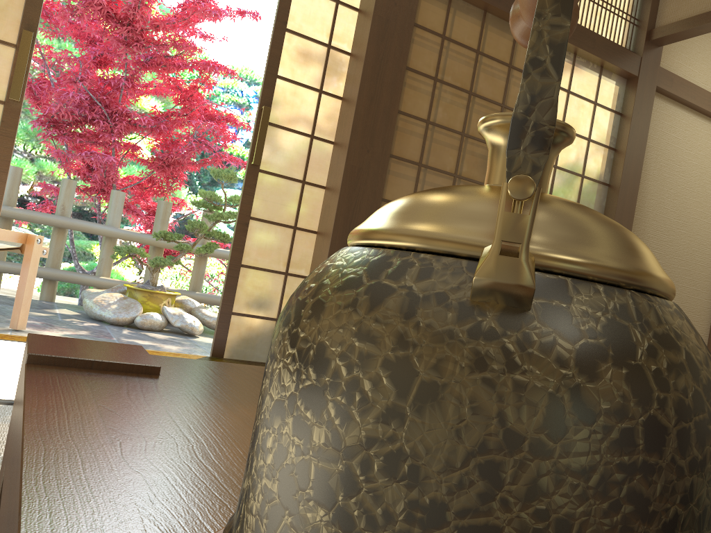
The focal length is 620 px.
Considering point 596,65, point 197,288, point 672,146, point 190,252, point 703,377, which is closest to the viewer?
point 703,377

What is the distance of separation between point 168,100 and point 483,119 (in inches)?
371

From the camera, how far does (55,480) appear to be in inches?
13.1

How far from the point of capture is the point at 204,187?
30.2 ft

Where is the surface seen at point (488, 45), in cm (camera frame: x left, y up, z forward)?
(-80, 132, 369)

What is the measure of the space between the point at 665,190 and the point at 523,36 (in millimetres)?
4740

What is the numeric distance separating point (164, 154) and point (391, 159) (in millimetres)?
3201

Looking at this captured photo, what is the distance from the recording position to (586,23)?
4.04 meters

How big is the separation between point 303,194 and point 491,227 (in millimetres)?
3151

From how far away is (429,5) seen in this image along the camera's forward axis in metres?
3.48

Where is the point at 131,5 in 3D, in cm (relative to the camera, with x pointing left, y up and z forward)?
(181, 210, 497)

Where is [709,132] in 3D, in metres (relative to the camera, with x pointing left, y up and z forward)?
(-2.69, 1.02, 4.68)

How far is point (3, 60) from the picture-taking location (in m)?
2.63

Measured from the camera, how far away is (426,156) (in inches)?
139

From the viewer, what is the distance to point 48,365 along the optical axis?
0.61m

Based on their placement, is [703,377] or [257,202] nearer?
[703,377]

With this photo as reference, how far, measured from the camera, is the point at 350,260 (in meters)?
0.21

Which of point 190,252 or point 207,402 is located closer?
point 207,402

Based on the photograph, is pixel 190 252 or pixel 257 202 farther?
pixel 190 252

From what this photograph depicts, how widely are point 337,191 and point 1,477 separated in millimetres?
2673

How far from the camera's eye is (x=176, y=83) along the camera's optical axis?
20.3ft

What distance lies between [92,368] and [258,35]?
9582 millimetres

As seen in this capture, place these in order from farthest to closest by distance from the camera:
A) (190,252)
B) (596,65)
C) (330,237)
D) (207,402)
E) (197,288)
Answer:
1. (197,288)
2. (190,252)
3. (596,65)
4. (330,237)
5. (207,402)
